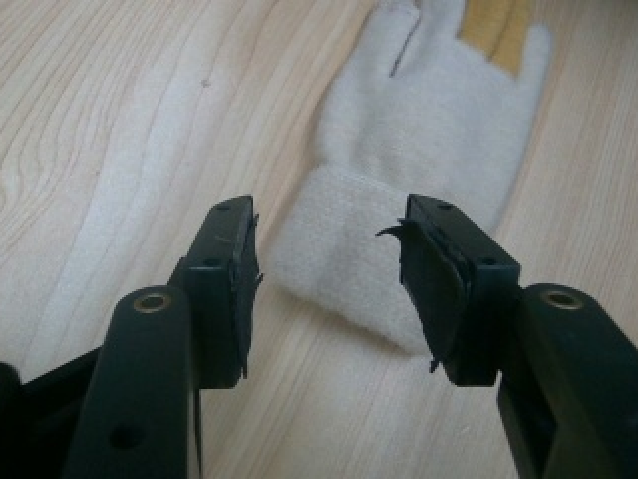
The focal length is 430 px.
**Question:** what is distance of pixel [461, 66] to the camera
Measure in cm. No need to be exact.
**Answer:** 19 cm

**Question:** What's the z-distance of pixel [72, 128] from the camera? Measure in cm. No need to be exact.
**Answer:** 18 cm

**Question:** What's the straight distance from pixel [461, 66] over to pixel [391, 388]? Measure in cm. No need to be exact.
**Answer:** 14 cm

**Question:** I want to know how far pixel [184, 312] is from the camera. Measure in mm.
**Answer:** 72 mm

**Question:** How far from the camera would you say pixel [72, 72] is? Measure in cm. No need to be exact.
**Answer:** 19 cm

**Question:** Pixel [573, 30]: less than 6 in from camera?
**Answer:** no

